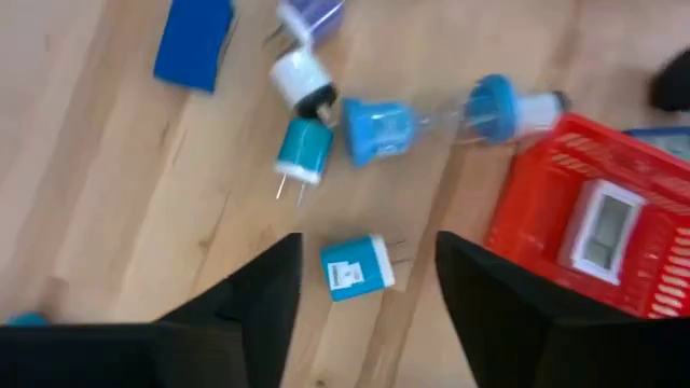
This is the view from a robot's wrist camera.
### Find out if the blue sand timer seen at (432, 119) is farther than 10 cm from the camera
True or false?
True.

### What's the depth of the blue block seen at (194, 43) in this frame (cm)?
21.7

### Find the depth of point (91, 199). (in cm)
22.7

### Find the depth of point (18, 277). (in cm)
22.3

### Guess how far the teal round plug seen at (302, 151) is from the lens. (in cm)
20.5

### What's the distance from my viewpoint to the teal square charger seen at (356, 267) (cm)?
20.4

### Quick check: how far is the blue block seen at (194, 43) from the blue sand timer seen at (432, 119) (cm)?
16.2

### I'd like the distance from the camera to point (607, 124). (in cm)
25.1

